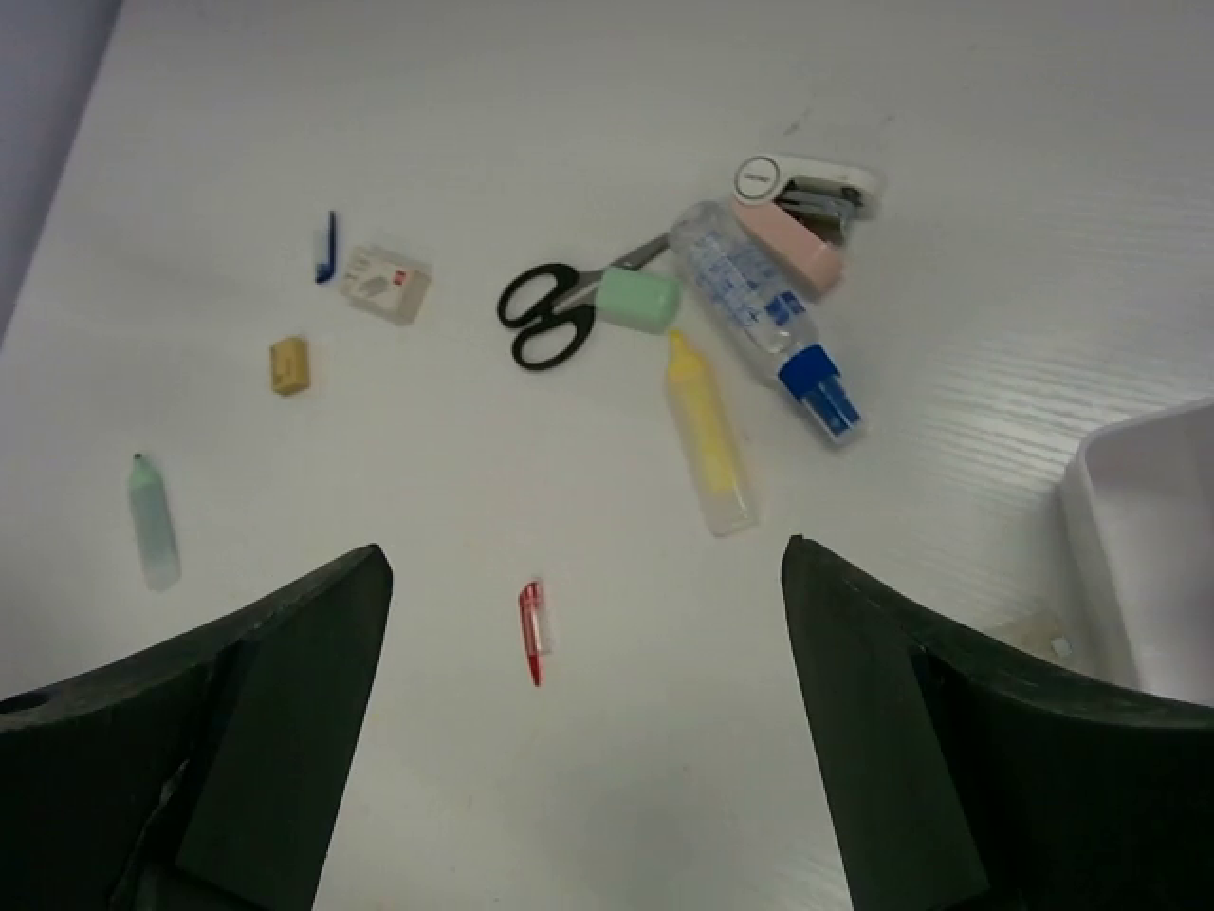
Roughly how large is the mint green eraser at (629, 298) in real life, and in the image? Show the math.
True span ~ 4.1 cm
Endpoints: (598, 291), (676, 309)
Span in the image = sqrt((676 - 598)**2 + (309 - 291)**2) = 80 px
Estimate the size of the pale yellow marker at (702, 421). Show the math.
True span ~ 10.0 cm
Endpoints: (673, 330), (736, 529)
Span in the image = sqrt((736 - 673)**2 + (529 - 330)**2) = 209 px
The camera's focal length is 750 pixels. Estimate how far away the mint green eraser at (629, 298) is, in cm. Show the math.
Depth = focal length * true span / span in the image = 750 * 4.1 / 80 = 38.4 cm
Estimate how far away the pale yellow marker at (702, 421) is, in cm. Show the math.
Depth = focal length * true span / span in the image = 750 * 10.0 / 209 = 35.9 cm
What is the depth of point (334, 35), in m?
0.525
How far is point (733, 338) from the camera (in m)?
0.359
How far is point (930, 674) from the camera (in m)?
0.084
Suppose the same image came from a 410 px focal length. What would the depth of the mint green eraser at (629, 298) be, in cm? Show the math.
Depth = focal length * true span / span in the image = 410 * 4.1 / 80 = 21.0 cm
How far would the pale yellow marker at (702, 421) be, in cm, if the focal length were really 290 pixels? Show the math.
Depth = focal length * true span / span in the image = 290 * 10.0 / 209 = 13.9 cm
